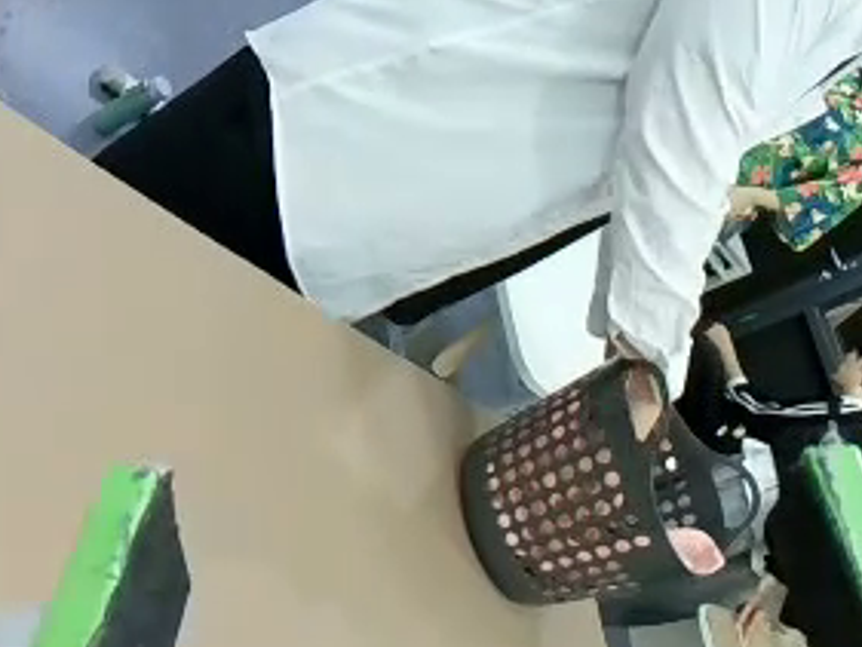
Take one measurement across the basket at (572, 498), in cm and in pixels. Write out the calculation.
Actual size ≈ 21.1 cm
Edges: (549, 395), (651, 584)
Size in pixels = sqrt((651 - 549)^2 + (584 - 395)^2) = 215 px
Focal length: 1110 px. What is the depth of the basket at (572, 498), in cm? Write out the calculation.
Depth = focal length * actual size / size in pixels = 1110 * 21.1 / 215 = 108.9 cm
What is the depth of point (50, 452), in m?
0.631
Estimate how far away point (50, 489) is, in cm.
61.6
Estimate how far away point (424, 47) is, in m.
0.971
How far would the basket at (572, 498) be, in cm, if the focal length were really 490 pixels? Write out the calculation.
Depth = focal length * actual size / size in pixels = 490 * 21.1 / 215 = 48.1 cm
